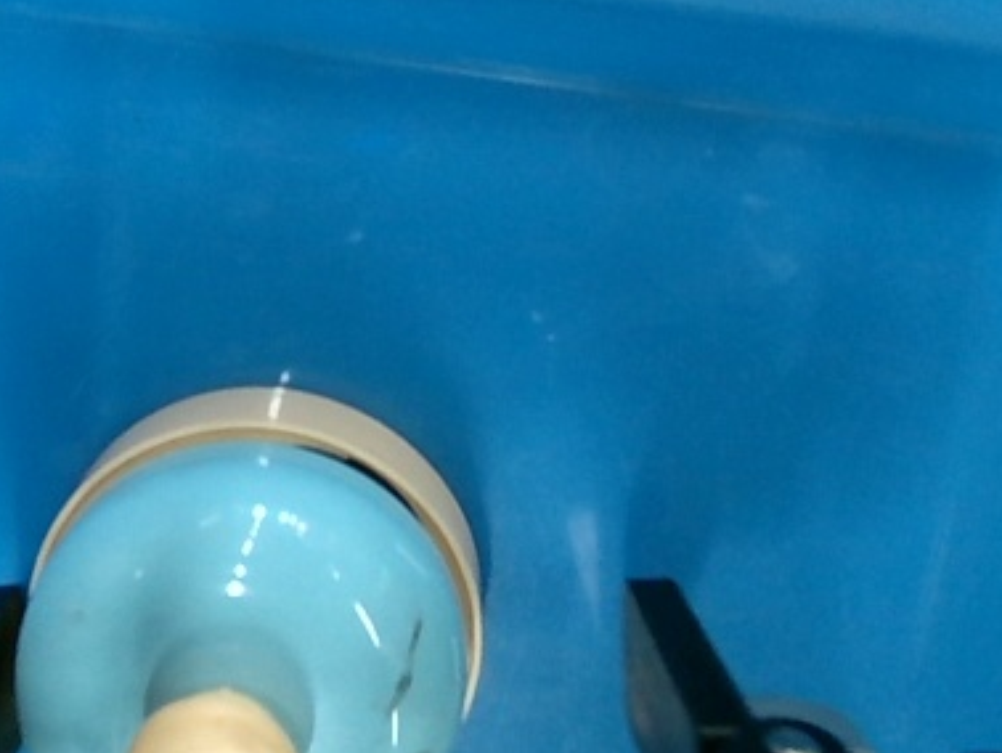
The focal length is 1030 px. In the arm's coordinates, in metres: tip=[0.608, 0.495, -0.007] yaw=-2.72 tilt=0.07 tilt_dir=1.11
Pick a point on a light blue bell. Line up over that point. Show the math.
Light blue bell: pixel (247, 645)
Going straight down, the gripper lands at: (325, 603)
Offset right in the image ~ -0.004 m
Offset up in the image ~ 0.018 m (measured in the arm's xy plane; from this camera angle, the point appears below the landing spot)
Image right, in the arm's axes = (cos(yaw), sin(yaw)) = (cos(-2.72), sin(-2.72)) = (-0.912, -0.409)
Image up, in the arm's axes = (-sin(yaw), cos(yaw)) = (0.409, -0.912)
Move = offset right * image right + offset up * image up = -0.004 * (-0.912, -0.409) + 0.018 * (0.409, -0.912) = (0.011, -0.015) m
Target = tip + move = (0.608, 0.495) + (0.011, -0.015) = (0.619, 0.480) m
Length of the move = sqrt(0.011**2 + (-0.015)**2) = 0.019 m
Lined up before moving (within 0.02 m)? 0.019 < 0.02, so yes
